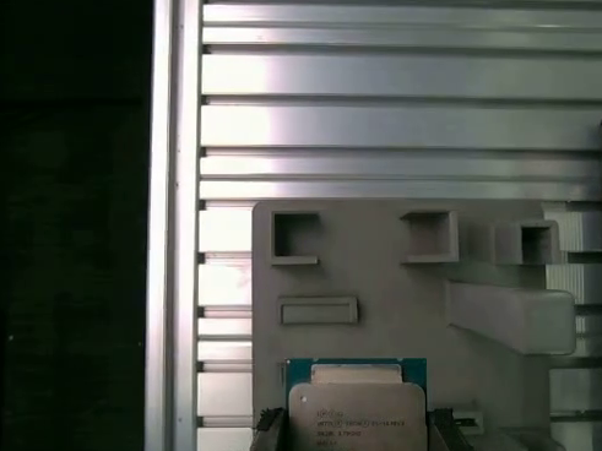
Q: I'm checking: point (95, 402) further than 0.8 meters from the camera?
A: yes
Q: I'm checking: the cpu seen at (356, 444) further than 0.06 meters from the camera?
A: yes
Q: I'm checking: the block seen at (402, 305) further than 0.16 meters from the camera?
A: yes
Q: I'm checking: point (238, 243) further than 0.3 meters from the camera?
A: yes
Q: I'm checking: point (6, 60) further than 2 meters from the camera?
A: no
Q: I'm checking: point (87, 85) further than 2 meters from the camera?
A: no
